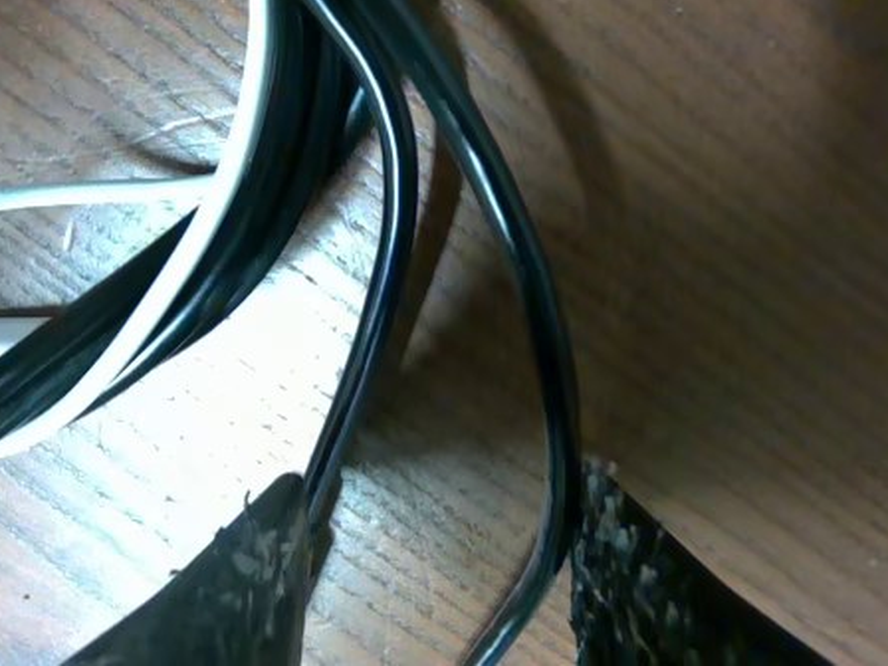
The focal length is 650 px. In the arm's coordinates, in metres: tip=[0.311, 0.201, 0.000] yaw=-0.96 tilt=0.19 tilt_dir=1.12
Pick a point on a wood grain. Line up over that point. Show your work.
Wood grain: pixel (776, 117)
Going straight down, the gripper lands at: (429, 504)
Gap right in the image ≈ 0.045 m
Gap up in the image ≈ 0.060 m
Image right, in the arm's axes = (cos(yaw), sin(yaw)) = (cos(-0.96), sin(-0.96)) = (0.574, -0.819)
Image up, in the arm's axes = (-sin(yaw), cos(yaw)) = (0.819, 0.574)
Move = gap right · image right + gap up · image up = 0.045 · (0.574, -0.819) + 0.060 · (0.819, 0.574) = (0.075, -0.002) m
Target = tip + move = (0.311, 0.201) + (0.075, -0.002) = (0.386, 0.199) m
Distance to move = √(0.075² + (-0.002)²) = 0.075 m
Lined up to begin with (within 0.02 m)? 0.075 ≥ 0.02, so no
